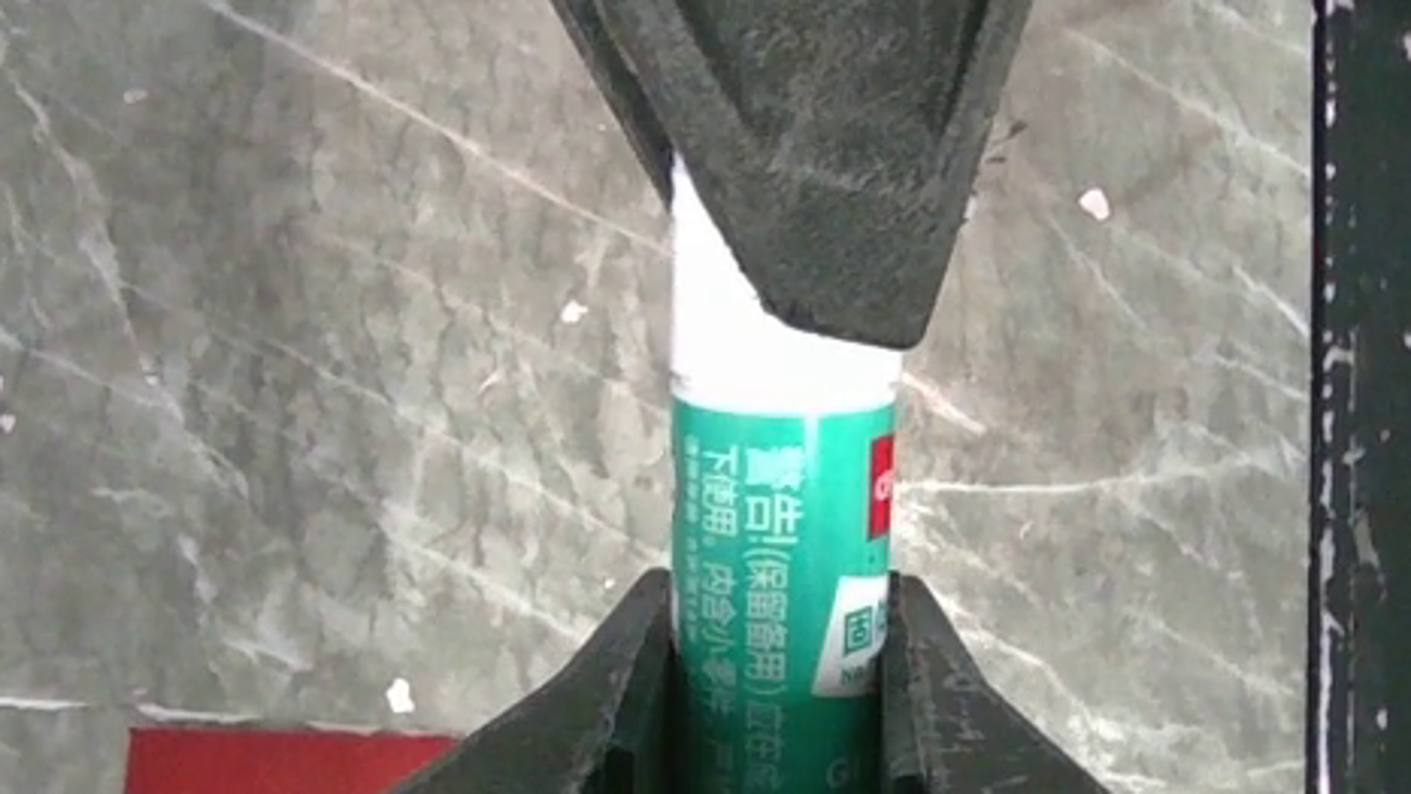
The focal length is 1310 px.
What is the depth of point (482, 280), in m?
0.36
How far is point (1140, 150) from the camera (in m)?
0.41
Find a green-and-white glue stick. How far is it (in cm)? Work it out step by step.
Position in the image: (785, 398)
Edges: (676, 606), (885, 606)
Apparent size = 885 - 676 = 209 px
True size ≈ 1.8 cm
Distance = focal length · true size / apparent size = 1310 · 1.8 / 209 = 11.3 cm
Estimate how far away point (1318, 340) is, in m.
0.41
